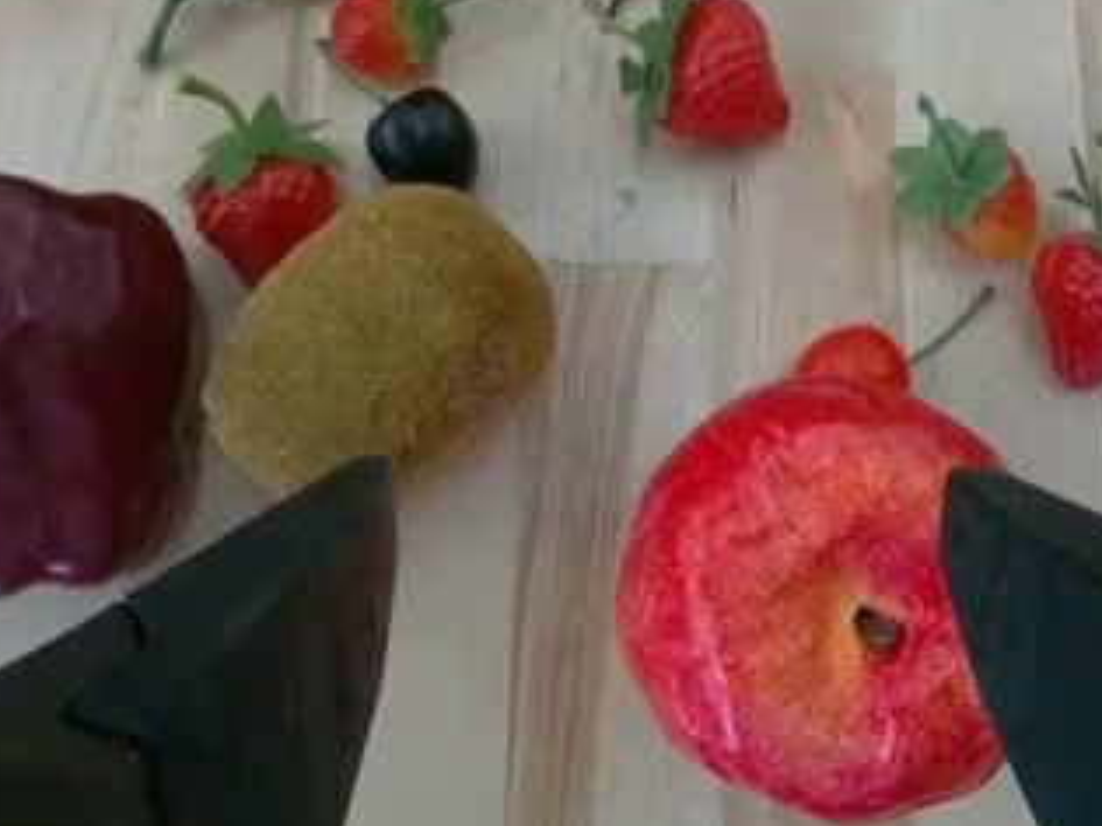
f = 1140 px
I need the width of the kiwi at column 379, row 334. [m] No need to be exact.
About 0.07 m, judging by the image.

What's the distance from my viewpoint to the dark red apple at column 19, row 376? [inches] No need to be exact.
The depth is 8 in.

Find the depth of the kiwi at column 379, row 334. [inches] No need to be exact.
Somewhere near 8 in.

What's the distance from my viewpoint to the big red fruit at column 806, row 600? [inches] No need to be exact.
I'd say 7 in.

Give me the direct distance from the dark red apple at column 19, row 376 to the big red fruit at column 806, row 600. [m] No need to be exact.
approx 0.15 m

